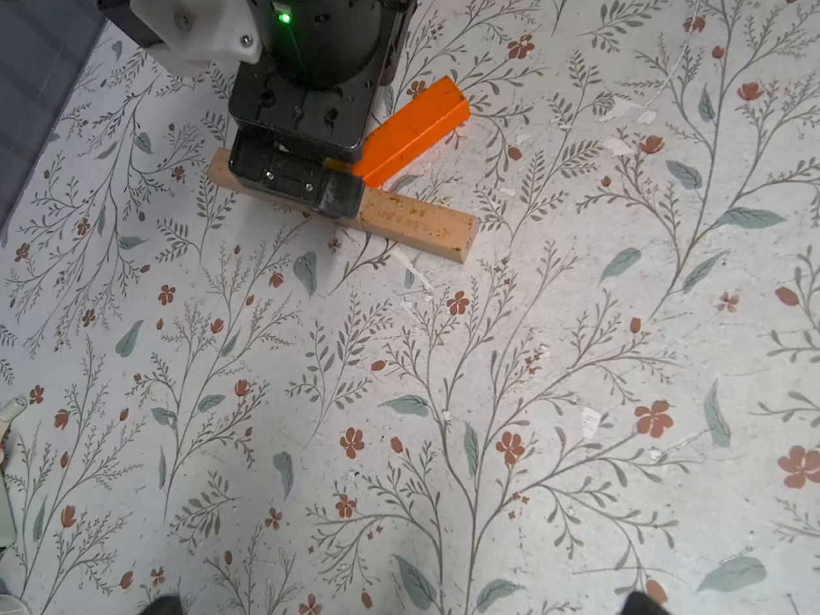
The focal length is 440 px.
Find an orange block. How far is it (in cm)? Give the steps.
Pixel: (426, 120)
Opposite edges: (393, 114), (422, 152)
Size in the image = √((422 - 393)² + (152 - 114)²) = 48 px
Actual size ≈ 3.3 cm
Depth = focal length · actual size / size in the image = 440 · 3.3 / 48 = 30.2 cm
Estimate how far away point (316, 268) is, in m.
0.31
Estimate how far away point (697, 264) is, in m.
0.24
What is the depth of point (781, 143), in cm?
24.0
